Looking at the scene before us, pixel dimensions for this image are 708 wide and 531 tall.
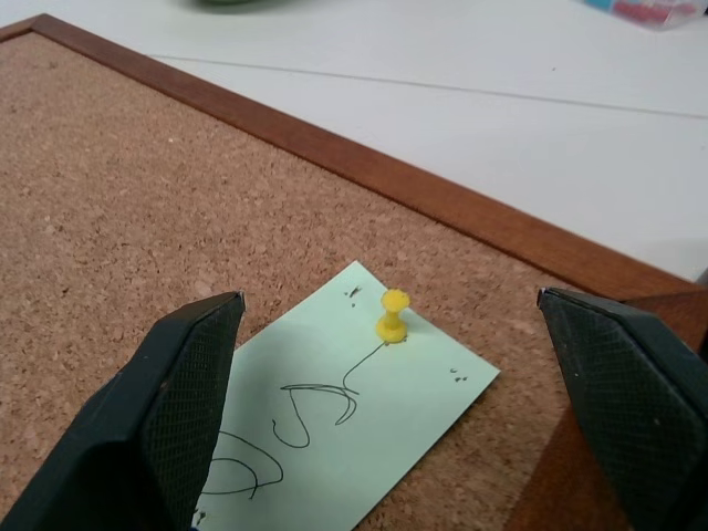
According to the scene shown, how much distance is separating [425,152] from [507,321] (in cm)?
9.1

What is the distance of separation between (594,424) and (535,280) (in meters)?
0.05

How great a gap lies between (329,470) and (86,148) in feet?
0.55

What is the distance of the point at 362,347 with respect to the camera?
11.0 cm

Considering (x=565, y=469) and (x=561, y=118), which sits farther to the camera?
(x=561, y=118)

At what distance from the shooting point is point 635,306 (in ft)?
0.36

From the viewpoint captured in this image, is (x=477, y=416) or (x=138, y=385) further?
(x=477, y=416)

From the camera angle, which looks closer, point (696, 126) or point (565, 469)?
point (565, 469)

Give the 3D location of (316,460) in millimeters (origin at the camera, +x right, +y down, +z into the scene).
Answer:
(-7, 42, 93)

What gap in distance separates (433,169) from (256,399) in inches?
4.41

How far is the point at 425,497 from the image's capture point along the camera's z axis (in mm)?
88

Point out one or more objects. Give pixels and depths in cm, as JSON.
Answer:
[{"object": "cork board", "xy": [134, 199], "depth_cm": 15.6}, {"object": "yellow pushpin", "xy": [392, 312], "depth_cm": 10.6}, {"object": "green note", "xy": [339, 435], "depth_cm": 9.6}]

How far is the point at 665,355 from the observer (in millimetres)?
66

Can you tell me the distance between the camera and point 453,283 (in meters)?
0.12

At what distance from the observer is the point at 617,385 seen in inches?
2.85

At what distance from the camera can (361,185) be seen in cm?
15.3

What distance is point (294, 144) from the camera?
170 mm

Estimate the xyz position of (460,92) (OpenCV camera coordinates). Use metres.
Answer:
(0.055, -0.085, 0.210)
